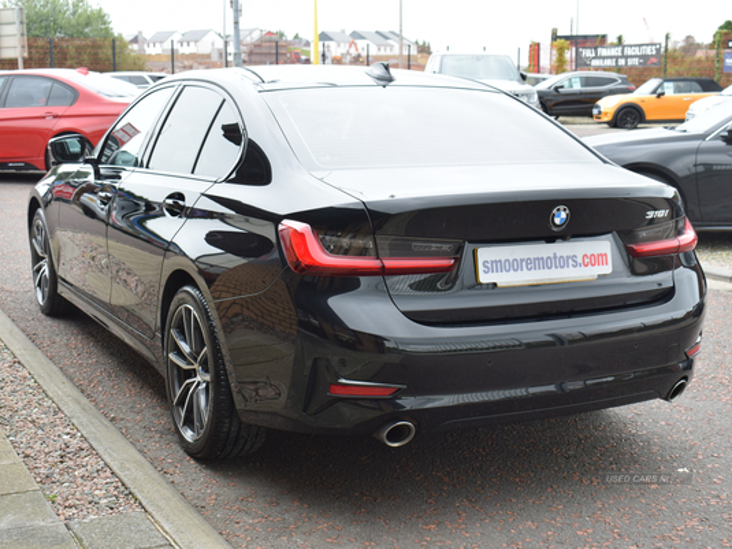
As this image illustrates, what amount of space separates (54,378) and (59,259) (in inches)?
45.0

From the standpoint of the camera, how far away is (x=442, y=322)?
281 cm

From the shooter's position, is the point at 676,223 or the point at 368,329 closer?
the point at 368,329

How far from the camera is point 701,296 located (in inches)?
130

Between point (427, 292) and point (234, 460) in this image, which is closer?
point (427, 292)

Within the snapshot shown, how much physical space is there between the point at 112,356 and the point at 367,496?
2245 mm

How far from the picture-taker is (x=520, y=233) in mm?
2902

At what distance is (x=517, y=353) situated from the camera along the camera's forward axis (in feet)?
9.39

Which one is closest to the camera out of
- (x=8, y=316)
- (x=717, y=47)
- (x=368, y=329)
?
(x=368, y=329)

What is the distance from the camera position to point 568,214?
116 inches

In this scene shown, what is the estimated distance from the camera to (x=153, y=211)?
12.4ft

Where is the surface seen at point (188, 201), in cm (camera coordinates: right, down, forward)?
(-69, -28, 354)

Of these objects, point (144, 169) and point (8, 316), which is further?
point (8, 316)

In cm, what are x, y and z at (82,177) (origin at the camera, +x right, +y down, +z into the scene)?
(-151, -52, 487)

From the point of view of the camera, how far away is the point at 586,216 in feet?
9.82

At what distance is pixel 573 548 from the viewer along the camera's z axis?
9.25 feet

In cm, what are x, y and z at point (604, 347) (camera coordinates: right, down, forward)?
(78, 24, 299)

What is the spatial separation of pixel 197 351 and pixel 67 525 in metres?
0.85

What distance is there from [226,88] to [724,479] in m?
2.46

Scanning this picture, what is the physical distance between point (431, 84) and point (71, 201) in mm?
2125

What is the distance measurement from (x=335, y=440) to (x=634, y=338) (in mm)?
1331

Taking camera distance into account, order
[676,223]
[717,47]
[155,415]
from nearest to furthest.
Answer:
1. [676,223]
2. [155,415]
3. [717,47]

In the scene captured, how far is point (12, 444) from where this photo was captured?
3473 mm
